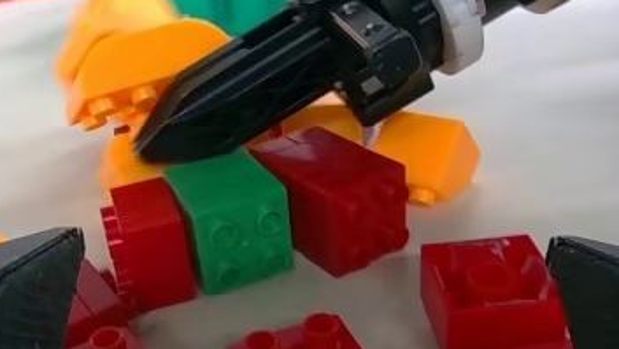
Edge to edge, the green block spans 30 mm.
